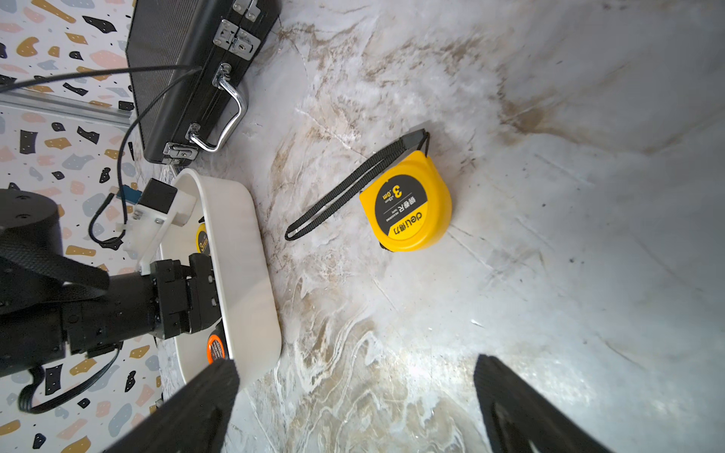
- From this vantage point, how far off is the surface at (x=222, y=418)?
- Close to 8.6cm.
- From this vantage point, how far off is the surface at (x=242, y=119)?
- Close to 32.8cm.
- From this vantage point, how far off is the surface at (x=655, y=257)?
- Close to 11.5cm.
